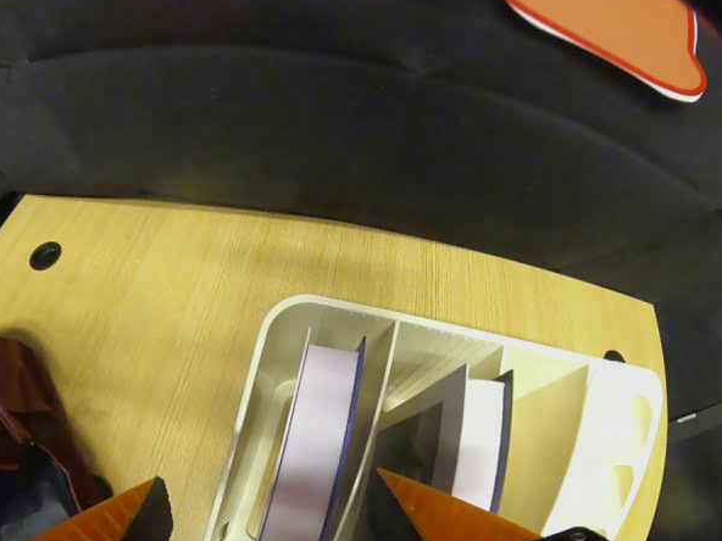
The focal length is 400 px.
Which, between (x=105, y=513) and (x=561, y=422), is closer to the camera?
(x=105, y=513)

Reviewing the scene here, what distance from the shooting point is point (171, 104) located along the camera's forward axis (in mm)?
283

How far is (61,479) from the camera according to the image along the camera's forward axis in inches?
9.28

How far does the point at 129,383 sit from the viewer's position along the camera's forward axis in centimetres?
36.0

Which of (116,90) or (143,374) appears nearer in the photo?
(116,90)

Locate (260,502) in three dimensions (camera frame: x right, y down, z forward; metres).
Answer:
(-0.085, 0.258, 0.312)

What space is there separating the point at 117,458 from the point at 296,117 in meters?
0.422

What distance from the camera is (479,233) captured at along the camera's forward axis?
17.24 inches

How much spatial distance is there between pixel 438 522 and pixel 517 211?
347mm

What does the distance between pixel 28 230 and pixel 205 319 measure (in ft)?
1.207

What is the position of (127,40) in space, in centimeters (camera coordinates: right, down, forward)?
(-15.2, -20.8, 20.8)

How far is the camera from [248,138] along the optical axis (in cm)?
32.8

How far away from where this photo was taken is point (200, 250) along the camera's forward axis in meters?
0.475

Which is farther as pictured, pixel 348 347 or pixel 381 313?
pixel 348 347

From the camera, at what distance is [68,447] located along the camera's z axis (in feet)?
0.964

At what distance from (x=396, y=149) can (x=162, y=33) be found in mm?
213

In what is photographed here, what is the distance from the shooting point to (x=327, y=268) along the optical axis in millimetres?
490

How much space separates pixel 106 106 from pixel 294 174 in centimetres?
20.1

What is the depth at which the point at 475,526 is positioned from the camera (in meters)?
0.093

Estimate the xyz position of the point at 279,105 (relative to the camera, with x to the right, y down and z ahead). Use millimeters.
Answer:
(-55, -152, 285)

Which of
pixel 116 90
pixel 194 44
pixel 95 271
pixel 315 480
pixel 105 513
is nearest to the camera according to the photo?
pixel 105 513

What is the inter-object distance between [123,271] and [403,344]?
0.373 m

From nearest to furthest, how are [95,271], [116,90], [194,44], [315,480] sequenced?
1. [315,480]
2. [194,44]
3. [116,90]
4. [95,271]
